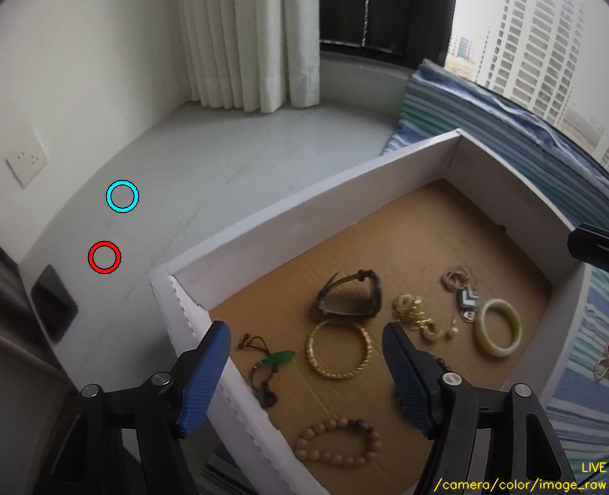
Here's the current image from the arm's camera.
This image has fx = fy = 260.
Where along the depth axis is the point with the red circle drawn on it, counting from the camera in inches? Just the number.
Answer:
12.7
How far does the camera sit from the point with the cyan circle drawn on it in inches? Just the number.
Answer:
15.8
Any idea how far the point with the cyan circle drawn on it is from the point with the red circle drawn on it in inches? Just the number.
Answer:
5.4
